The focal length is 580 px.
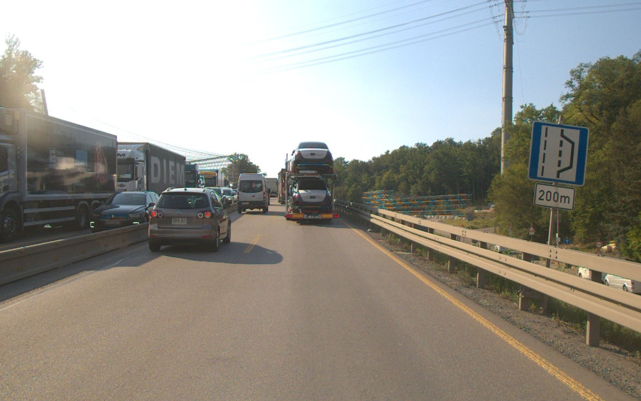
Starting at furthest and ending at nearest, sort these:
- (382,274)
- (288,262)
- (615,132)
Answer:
(615,132)
(288,262)
(382,274)

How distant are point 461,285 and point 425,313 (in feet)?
9.87

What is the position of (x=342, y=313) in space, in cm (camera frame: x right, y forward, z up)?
(29, 754, -139)

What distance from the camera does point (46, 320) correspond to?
7.02 m

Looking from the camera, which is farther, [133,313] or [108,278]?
[108,278]

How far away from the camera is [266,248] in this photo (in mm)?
16112

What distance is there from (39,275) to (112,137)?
1617 centimetres

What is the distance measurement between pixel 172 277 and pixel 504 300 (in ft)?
18.5

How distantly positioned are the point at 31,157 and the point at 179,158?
25.1m

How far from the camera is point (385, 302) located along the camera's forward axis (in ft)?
27.3

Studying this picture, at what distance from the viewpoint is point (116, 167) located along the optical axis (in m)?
26.2

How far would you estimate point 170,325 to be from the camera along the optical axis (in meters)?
6.80

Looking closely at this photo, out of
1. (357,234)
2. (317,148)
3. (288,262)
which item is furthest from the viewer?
(317,148)

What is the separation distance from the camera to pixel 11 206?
1777cm

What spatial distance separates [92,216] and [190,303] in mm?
17125

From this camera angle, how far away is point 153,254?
1429cm

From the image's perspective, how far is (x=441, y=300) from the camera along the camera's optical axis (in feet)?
27.8

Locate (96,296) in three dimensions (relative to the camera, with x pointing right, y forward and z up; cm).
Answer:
(-329, 863, -134)

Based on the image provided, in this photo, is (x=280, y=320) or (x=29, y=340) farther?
(x=280, y=320)

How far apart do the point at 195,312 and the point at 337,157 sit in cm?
1977

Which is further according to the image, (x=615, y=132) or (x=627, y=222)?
(x=615, y=132)

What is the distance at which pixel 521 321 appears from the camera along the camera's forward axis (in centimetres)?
732

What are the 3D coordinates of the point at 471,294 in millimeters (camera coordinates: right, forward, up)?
(2441, 9419, -1442)
